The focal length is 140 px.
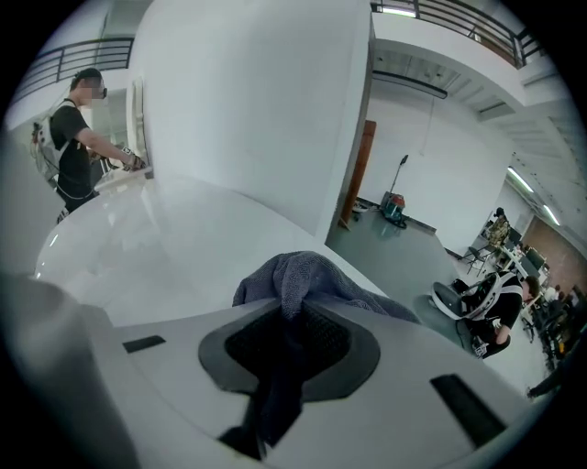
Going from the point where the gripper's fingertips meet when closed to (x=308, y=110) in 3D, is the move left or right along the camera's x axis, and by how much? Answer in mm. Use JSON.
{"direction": "right", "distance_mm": 30}

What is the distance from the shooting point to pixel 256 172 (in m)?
0.291

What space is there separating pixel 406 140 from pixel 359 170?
5.156 ft

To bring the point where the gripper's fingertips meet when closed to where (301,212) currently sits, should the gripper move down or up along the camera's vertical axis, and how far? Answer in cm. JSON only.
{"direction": "up", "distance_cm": 8.9}

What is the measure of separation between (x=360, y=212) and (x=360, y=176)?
0.922 metres

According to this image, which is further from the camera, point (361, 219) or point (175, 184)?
point (361, 219)

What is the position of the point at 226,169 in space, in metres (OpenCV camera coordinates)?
(-0.185, -0.164, 0.336)

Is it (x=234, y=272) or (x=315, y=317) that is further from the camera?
(x=234, y=272)

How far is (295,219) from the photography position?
294 millimetres

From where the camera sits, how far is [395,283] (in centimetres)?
109.7

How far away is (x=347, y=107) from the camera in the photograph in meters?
0.156

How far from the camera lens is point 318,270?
0.110m

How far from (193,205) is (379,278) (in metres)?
1.441

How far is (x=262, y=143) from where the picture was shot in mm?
248

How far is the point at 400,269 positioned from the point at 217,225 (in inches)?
66.26

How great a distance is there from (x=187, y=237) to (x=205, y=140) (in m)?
0.316

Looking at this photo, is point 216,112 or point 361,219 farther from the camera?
point 361,219

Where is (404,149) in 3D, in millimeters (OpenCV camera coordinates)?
(1967, -1447, 1876)

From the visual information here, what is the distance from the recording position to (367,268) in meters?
1.241

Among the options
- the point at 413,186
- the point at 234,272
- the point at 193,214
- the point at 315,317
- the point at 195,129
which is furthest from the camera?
the point at 413,186

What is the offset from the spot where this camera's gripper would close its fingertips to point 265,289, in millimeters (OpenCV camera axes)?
(-17, -2, 5)

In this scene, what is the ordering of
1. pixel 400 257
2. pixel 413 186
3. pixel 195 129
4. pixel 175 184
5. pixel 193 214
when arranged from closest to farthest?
pixel 193 214 < pixel 195 129 < pixel 175 184 < pixel 400 257 < pixel 413 186

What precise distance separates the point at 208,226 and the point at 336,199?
0.248m

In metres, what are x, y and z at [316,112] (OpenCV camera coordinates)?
(0.035, -0.185, 0.176)

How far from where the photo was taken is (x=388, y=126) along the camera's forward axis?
1.838 metres

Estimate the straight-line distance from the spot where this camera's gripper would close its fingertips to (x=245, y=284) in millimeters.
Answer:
37

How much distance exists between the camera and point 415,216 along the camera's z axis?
223.9 centimetres
